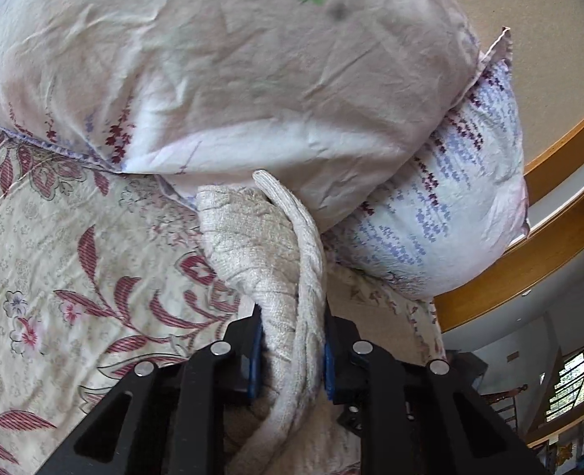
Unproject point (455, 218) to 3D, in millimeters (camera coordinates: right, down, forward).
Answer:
(236, -27, 314)

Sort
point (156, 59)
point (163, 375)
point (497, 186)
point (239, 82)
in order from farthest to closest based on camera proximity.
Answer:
1. point (497, 186)
2. point (239, 82)
3. point (156, 59)
4. point (163, 375)

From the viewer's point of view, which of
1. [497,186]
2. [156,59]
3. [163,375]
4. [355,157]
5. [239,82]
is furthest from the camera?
[497,186]

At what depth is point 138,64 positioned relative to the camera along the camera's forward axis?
0.102m

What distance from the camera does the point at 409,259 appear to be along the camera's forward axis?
36.4 centimetres

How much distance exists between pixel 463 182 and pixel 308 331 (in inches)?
12.39

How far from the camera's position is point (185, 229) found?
0.221 m

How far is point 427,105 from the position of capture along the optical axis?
0.591 feet

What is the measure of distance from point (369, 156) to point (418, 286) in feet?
1.119

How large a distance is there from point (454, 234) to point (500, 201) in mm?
120

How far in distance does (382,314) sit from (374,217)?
19.3cm

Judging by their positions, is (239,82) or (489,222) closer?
(239,82)

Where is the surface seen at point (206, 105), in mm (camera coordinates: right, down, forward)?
(-53, -82, 137)

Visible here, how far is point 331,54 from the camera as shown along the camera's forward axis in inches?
5.08

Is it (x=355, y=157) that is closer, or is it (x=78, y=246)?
(x=78, y=246)

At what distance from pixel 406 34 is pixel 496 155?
26.2cm

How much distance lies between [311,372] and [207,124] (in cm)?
15.2

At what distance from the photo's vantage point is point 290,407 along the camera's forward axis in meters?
0.073

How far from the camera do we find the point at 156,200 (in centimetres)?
20.7

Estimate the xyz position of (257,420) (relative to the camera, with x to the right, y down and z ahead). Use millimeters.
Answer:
(-12, 65, 72)

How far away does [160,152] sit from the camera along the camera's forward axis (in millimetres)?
155

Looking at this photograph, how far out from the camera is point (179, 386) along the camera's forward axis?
2.47 inches

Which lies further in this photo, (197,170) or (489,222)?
(489,222)
